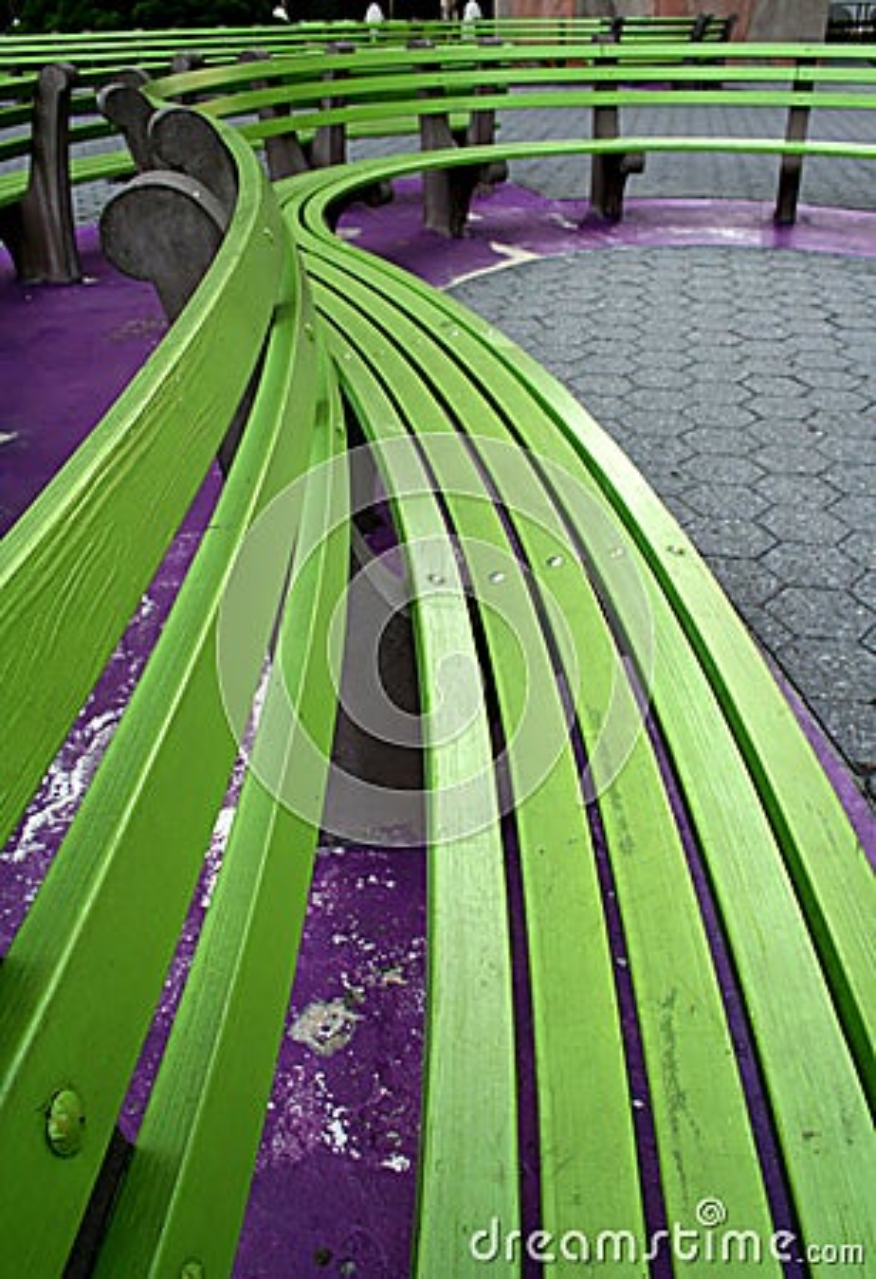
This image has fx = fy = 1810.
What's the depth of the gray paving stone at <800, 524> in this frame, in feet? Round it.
around 13 feet
